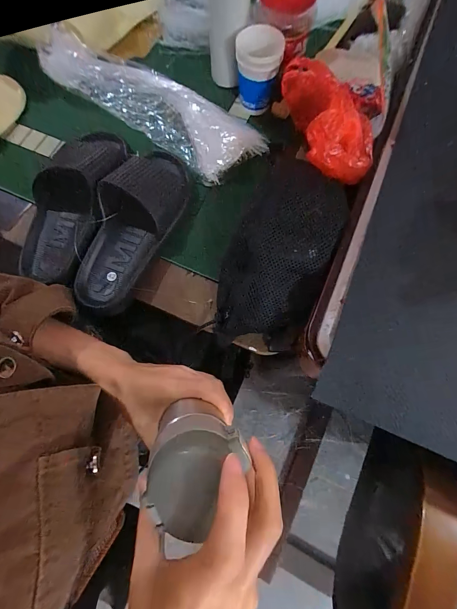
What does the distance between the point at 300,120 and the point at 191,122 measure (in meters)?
0.22

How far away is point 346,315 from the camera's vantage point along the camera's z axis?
400mm

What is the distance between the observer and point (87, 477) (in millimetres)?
230

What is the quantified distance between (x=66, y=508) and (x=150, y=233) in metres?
0.33

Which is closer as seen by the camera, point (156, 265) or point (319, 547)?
point (156, 265)

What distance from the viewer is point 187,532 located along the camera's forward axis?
0.575 feet

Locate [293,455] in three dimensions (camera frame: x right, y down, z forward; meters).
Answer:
(0.222, 0.513, 0.997)

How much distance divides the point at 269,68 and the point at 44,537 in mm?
606

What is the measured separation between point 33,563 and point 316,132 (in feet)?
1.57

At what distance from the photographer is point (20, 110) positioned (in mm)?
502

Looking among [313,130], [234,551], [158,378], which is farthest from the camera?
[313,130]

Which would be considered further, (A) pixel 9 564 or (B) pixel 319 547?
(B) pixel 319 547

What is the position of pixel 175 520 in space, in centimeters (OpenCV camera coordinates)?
(-3.2, 13.0, 17.6)

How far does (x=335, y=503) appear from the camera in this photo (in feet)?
3.09

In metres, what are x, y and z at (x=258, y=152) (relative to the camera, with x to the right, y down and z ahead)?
(0.048, -0.246, 0.453)

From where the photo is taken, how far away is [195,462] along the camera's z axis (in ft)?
0.58

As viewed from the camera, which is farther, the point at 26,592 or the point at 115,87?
the point at 115,87

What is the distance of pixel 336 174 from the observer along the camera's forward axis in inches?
14.72

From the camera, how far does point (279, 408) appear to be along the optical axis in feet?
3.46

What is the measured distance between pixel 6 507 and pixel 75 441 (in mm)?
56

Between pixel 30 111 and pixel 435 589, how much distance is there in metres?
0.93

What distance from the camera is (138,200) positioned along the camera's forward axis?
400 mm

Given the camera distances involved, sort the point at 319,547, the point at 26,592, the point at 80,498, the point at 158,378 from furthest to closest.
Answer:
the point at 319,547 → the point at 158,378 → the point at 80,498 → the point at 26,592
